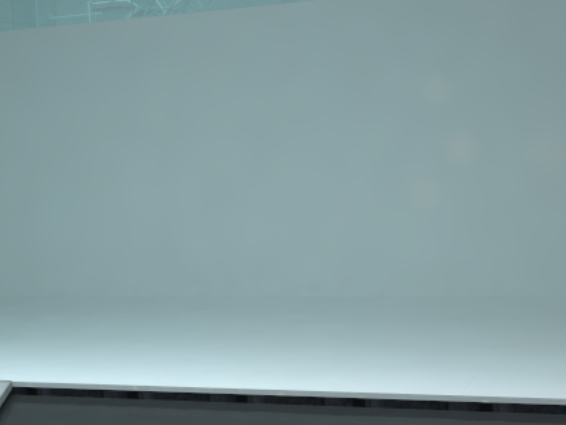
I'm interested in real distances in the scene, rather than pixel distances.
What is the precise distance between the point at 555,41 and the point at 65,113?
3.13 m

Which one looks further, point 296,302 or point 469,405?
point 296,302

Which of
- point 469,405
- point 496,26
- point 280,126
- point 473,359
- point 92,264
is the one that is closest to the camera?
point 469,405

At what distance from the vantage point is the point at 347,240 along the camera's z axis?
7265mm

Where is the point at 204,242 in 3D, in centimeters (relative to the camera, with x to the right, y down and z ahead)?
(-49, 19, 756)

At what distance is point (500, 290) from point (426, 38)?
149 cm

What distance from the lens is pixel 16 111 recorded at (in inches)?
310

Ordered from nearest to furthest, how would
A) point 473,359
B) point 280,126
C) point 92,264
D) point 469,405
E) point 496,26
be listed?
point 469,405, point 473,359, point 496,26, point 280,126, point 92,264

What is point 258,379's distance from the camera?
5222 mm

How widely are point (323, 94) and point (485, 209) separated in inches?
45.6

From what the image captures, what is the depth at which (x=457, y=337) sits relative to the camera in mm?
5906

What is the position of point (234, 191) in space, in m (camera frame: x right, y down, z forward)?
(-0.30, -0.13, 7.46)

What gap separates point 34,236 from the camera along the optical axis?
26.0ft

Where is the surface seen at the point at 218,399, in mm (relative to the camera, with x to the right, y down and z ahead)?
(-275, 776, 5114)

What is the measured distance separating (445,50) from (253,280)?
6.01 ft

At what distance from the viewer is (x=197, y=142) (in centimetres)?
750

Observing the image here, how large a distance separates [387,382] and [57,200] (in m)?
3.47

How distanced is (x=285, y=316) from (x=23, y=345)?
4.75 feet

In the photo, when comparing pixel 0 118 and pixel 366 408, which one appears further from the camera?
pixel 0 118

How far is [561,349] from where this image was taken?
18.1ft

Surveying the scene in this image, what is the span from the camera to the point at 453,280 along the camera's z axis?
7095 millimetres

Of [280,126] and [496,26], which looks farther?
[280,126]

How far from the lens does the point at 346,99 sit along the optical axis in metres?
7.18
